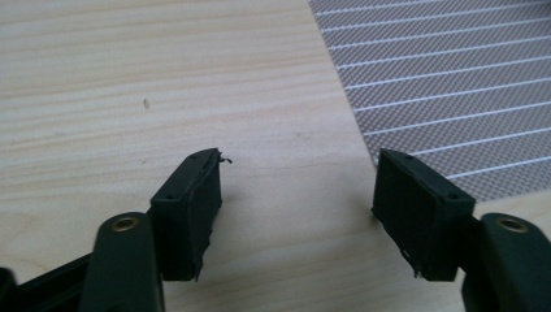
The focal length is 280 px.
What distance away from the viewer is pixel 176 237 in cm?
6.6

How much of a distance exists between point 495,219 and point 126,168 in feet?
0.395

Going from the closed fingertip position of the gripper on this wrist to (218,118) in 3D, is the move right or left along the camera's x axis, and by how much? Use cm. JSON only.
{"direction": "left", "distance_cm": 3.4}

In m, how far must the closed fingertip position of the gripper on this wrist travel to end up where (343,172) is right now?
0.018

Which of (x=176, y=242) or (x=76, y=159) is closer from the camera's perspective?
(x=176, y=242)

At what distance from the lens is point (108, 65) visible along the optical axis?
0.136 metres

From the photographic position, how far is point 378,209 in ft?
0.304

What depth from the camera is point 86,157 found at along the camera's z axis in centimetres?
11.5

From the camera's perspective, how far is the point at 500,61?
5.50 inches

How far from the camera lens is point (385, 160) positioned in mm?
86

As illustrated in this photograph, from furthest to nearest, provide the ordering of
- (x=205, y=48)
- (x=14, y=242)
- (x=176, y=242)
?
(x=205, y=48) > (x=14, y=242) > (x=176, y=242)

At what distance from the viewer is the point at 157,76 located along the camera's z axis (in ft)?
0.439

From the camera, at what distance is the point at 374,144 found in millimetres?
119

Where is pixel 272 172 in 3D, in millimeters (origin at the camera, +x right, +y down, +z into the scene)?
(-1, 6, 113)

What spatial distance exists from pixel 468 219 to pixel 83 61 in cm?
16.8

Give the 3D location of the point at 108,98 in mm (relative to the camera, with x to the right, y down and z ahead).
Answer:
(-76, -27, 128)

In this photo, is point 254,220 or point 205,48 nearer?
point 254,220

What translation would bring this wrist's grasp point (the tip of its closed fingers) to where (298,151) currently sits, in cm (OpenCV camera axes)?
(0.0, -0.9, 0.4)

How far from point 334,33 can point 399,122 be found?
60 millimetres

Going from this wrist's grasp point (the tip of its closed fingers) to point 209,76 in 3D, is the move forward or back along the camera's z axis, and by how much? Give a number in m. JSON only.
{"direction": "forward", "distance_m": 0.021}

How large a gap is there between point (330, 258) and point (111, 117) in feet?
0.357

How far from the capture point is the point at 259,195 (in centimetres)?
10.9

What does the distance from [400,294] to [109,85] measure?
0.149 metres

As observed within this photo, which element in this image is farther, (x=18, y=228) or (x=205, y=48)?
(x=205, y=48)

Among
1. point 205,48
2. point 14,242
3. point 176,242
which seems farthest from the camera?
point 205,48

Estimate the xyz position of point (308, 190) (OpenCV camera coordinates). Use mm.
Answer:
(13, 13, 110)
